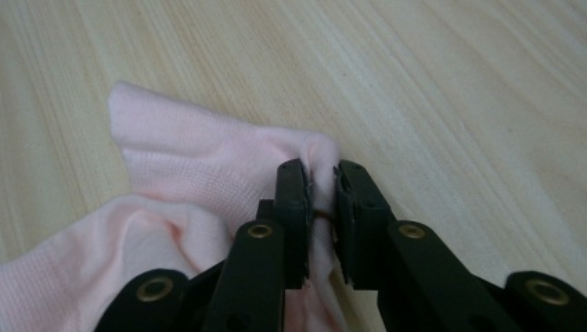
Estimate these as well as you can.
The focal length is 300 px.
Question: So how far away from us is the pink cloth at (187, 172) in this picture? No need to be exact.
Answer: about 101 mm

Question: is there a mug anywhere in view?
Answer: No, no mug.

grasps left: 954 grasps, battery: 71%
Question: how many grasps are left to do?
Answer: 954 grasps

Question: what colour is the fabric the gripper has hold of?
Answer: The fabric is pale pink.

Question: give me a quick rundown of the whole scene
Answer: A black two-jaw gripper reaches in from the bottom of the frame and is pinching a fold of soft fabric. The fabric is bunched up toward the lower left and has a ribbed section. It's all over a light wood-grain surface that is otherwise clear.

